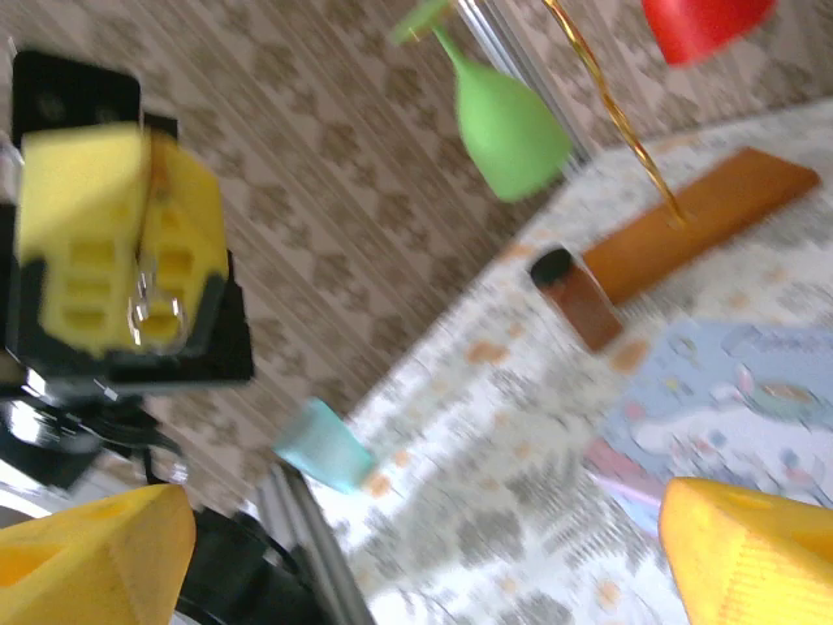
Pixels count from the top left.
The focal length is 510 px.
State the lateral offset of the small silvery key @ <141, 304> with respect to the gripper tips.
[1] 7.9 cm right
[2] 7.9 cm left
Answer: [2] 7.9 cm left
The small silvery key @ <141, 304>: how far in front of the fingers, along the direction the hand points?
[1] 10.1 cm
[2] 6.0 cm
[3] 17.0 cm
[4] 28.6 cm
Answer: [2] 6.0 cm
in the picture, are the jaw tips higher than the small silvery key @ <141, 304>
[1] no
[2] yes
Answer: [1] no
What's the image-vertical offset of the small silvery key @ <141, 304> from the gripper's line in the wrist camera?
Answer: 1.4 cm up
